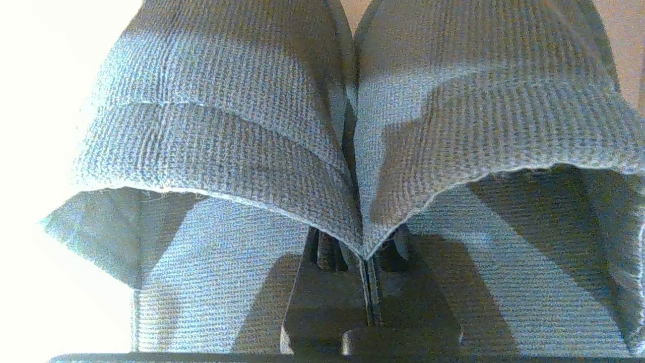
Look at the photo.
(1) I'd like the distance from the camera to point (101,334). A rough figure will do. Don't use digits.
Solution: Two hundred fifty-seven millimetres.
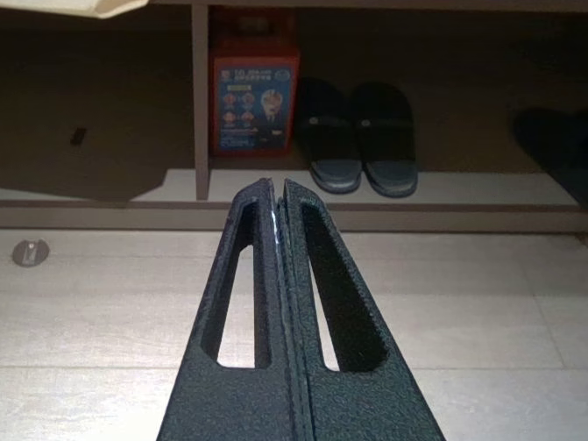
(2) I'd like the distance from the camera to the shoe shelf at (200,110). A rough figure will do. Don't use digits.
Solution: Seven hundred seventy-two millimetres.
